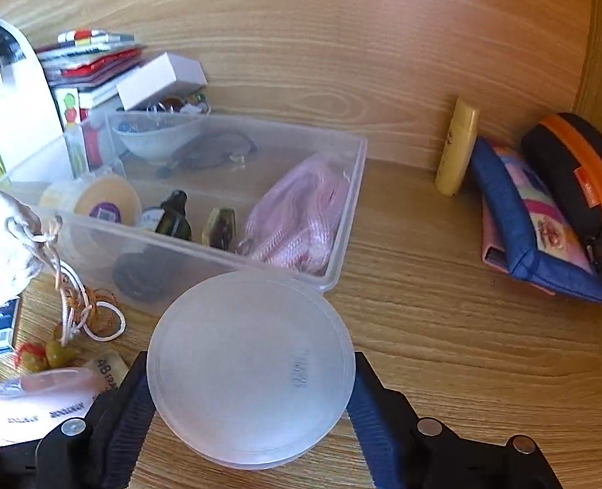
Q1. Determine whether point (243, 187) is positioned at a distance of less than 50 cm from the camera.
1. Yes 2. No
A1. 1

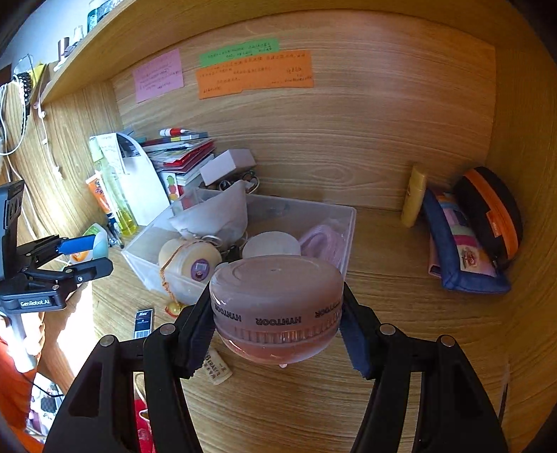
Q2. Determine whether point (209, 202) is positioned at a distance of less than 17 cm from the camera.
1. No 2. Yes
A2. 1

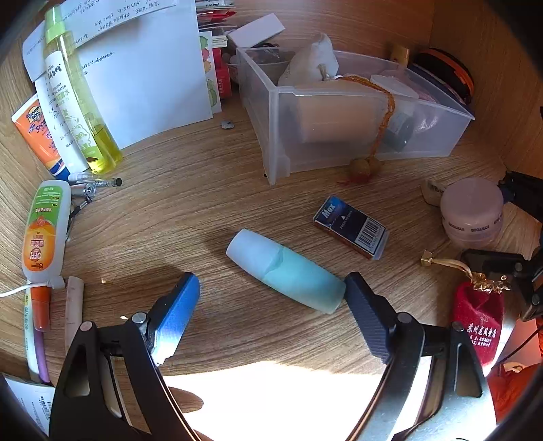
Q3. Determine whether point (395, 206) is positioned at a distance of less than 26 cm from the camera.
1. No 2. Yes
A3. 2

